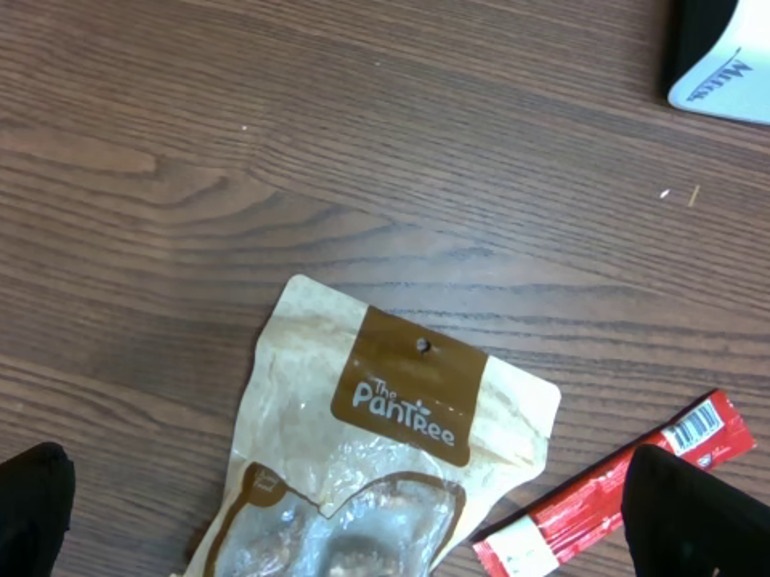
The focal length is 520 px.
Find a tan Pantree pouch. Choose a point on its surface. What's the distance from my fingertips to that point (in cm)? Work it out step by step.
Where the fingertips would meet: pixel (336, 474), depth: about 9.5 cm
Tan Pantree pouch: pixel (387, 419), depth: about 24.7 cm
Forward = object depth - fingertip depth = 24.7 - 9.5 = 15.2 cm
Right of the fingertips: about 2.2 cm
Down from the fingertips: about 2.7 cm
Total distance = sqrt(forward^2 + right^2 + down^2) = sqrt(15.2^2 + 2.2^2 + 2.7^2) = 15.6 cm
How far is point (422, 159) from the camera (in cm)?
28.8
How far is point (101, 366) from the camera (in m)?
0.274
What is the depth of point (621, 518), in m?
0.088
